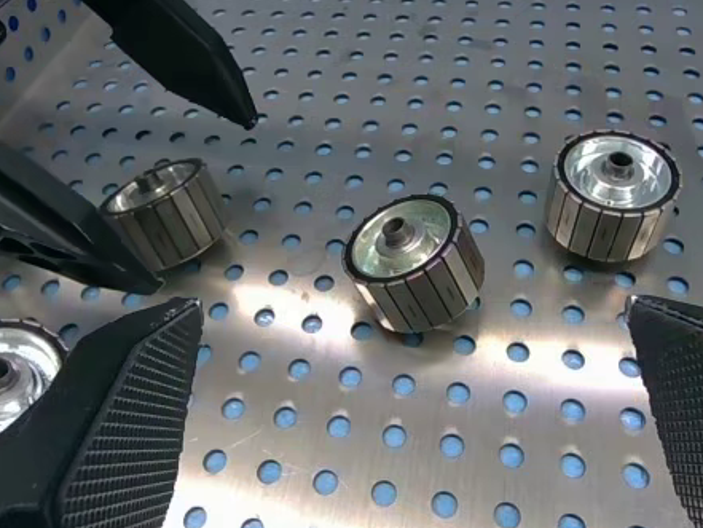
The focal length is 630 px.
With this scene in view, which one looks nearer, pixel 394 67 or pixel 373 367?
pixel 373 367

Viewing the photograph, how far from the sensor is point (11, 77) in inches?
11.48

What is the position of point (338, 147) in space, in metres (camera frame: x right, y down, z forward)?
(-0.005, -0.048, 0.260)

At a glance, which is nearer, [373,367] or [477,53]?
[373,367]

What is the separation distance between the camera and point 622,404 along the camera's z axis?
18.3 cm

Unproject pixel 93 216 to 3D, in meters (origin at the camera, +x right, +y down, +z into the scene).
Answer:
(-0.066, -0.012, 0.160)

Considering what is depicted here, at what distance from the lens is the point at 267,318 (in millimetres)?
213

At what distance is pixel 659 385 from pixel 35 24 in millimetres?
320

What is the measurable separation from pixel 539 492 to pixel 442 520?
1.07 inches

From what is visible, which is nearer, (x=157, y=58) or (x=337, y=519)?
(x=337, y=519)

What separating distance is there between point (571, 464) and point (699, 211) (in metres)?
0.11

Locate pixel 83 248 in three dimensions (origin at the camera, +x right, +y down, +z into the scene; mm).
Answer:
(-67, -4, 157)

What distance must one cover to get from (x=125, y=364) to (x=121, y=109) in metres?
0.25

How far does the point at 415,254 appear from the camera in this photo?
0.18m

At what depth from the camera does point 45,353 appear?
17.3cm

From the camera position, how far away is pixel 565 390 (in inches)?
7.37

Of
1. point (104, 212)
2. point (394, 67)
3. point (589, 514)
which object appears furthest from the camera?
point (394, 67)

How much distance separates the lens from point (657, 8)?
0.30 m

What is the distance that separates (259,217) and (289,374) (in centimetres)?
6.9

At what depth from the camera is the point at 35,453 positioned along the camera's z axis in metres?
0.06

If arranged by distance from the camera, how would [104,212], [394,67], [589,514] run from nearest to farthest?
[589,514] → [104,212] → [394,67]

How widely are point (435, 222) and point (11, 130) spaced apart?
8.34 inches

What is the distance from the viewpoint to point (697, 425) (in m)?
0.08
